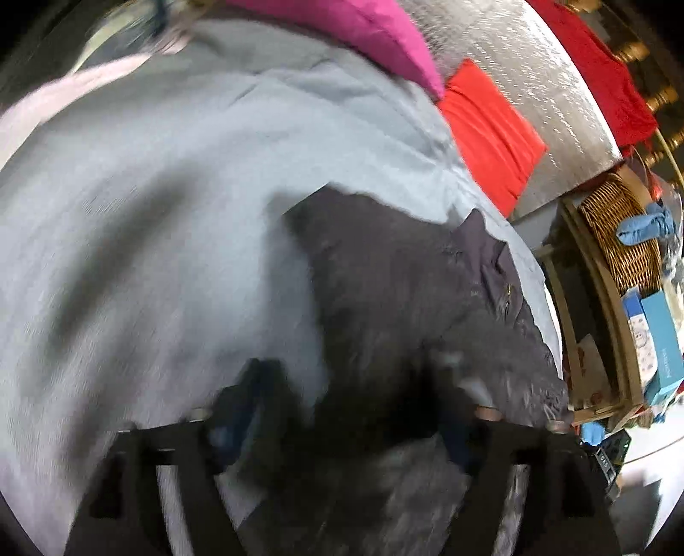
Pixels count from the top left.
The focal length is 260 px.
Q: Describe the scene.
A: A dark garment lies crumpled on a bed with a light grey-blue cover, with black gripper fingers in the foreground. Bright pink, red and shiny silver cushions or fabrics are at the far side of the bed. To the right, a wooden stand sits beside a wicker basket and some boxes.
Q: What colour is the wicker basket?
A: The wicker basket is brown.
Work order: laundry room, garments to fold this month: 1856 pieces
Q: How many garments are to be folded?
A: 1856 pieces
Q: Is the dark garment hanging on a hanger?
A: No, it is lying on the bed.
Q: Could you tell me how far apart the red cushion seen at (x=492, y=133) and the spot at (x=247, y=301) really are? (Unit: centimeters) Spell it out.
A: seventy-eight centimetres
